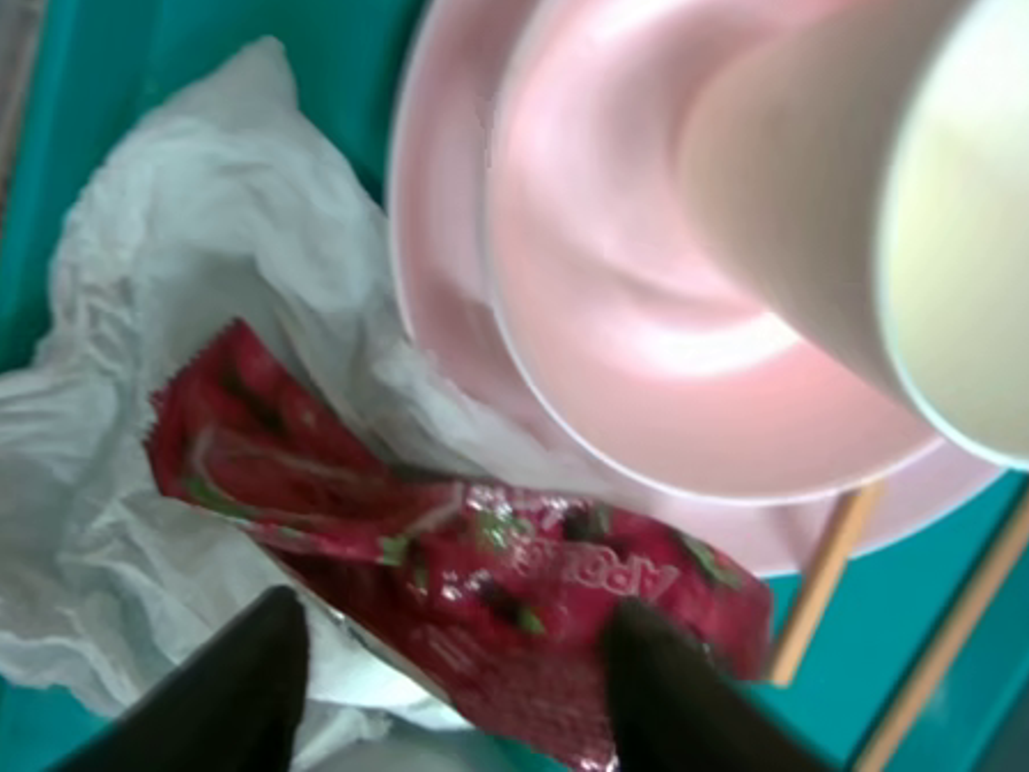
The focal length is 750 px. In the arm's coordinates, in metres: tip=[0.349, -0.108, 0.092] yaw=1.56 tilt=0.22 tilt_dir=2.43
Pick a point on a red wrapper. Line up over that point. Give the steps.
Red wrapper: pixel (458, 547)
Where the gripper would land: (409, 424)
Gap right in the image ≈ 0.007 m
Gap up in the image ≈ -0.015 m
Image right, in the arm's axes = (cos(yaw), sin(yaw)) = (cos(1.56), sin(1.56)) = (0.011, 1.000)
Image up, in the arm's axes = (-sin(yaw), cos(yaw)) = (-1.000, 0.011)
Move = gap right · image right + gap up · image up = 0.007 · (0.011, 1.000) + (-0.015) · (-1.000, 0.011) = (0.015, 0.007) m
Goal = tip + move = (0.349, -0.108) + (0.015, 0.007) = (0.364, -0.101) m
Length of the move = √(0.015² + 0.007²) = 0.017 m
Lined up before moving (within 0.02 m)? 0.017 < 0.02, so yes
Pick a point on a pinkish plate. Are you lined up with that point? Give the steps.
Pinkish plate: pixel (428, 198)
Where the gripper would land: (409, 424)
Gap right in the image ≈ 0.005 m
Gap up in the image ≈ 0.047 m
Image right, in the arm's axes = (cos(yaw), sin(yaw)) = (cos(1.56), sin(1.56)) = (0.011, 1.000)
Image up, in the arm's axes = (-sin(yaw), cos(yaw)) = (-1.000, 0.011)
Move = gap right · image right + gap up · image up = 0.005 · (0.011, 1.000) + 0.047 · (-1.000, 0.011) = (-0.047, 0.006) m
Goal = tip + move = (0.349, -0.108) + (-0.047, 0.006) = (0.302, -0.102) m
Length of the move = √((-0.047)² + 0.006²) = 0.047 m
Lined up (within 0.02 m)? 0.047 ≥ 0.02, so no
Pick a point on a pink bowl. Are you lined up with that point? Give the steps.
Pink bowl: pixel (644, 311)
Where the gripper would land: (409, 424)
Gap right in the image ≈ 0.060 m
Gap up in the image ≈ 0.020 m
Image right, in the arm's axes = (cos(yaw), sin(yaw)) = (cos(1.56), sin(1.56)) = (0.011, 1.000)
Image up, in the arm's axes = (-sin(yaw), cos(yaw)) = (-1.000, 0.011)
Move = gap right · image right + gap up · image up = 0.060 · (0.011, 1.000) + 0.020 · (-1.000, 0.011) = (-0.019, 0.060) m
Goal = tip + move = (0.349, -0.108) + (-0.019, 0.060) = (0.330, -0.048) m
Length of the move = √((-0.019)² + 0.060²) = 0.063 m
Lined up (within 0.02 m)? 0.063 ≥ 0.02, so no
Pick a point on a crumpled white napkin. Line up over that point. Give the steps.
Crumpled white napkin: pixel (159, 290)
Where the gripper would land: (409, 424)
Gap right in the image ≈ -0.052 m
Gap up in the image ≈ 0.028 m
Image right, in the arm's axes = (cos(yaw), sin(yaw)) = (cos(1.56), sin(1.56)) = (0.011, 1.000)
Image up, in the arm's axes = (-sin(yaw), cos(yaw)) = (-1.000, 0.011)
Move = gap right · image right + gap up · image up = -0.052 · (0.011, 1.000) + 0.028 · (-1.000, 0.011) = (-0.029, -0.052) m
Goal = tip + move = (0.349, -0.108) + (-0.029, -0.052) = (0.320, -0.160) m
Length of the move = √((-0.029)² + (-0.052)²) = 0.060 m
Lined up before moving (within 0.02 m)? 0.060 ≥ 0.02, so no
